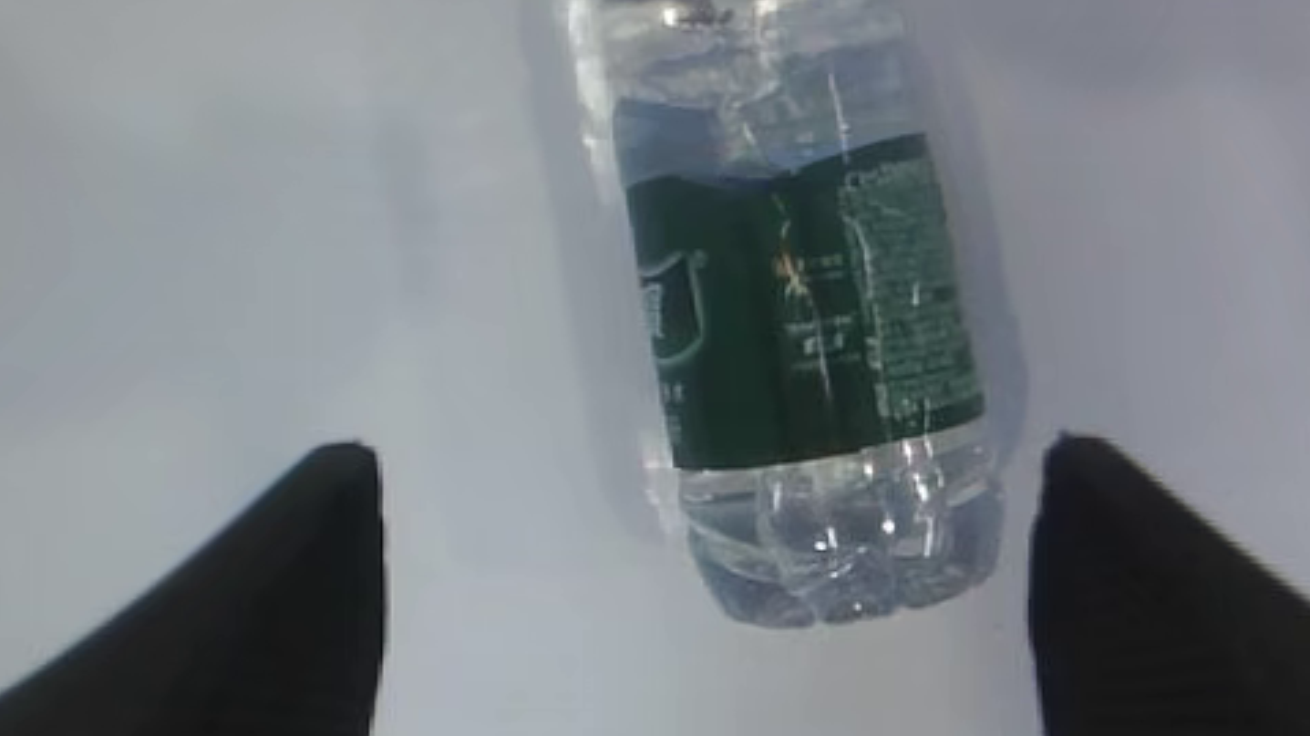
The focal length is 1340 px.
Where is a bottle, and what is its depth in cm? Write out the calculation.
Position in the image: (819, 376)
Endpoints: (620, 174), (921, 117)
Apparent size = √((921 − 620)² + (174 − 117)²) = 306 px
Physical size ≈ 5.7 cm
Distance = focal length × physical size / apparent size = 1340 × 5.7 / 306 = 25.0 cm
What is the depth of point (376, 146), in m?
0.295
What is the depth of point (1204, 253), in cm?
28.8
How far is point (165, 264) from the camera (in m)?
0.295
